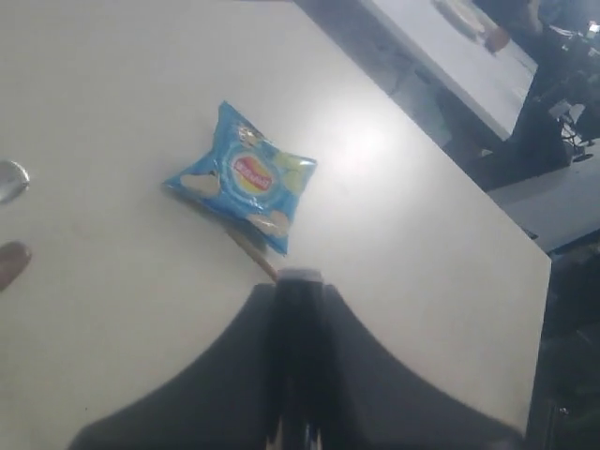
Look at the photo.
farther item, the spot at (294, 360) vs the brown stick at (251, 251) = The brown stick at (251, 251).
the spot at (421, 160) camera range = 797 millimetres.
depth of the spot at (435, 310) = 541 millimetres.
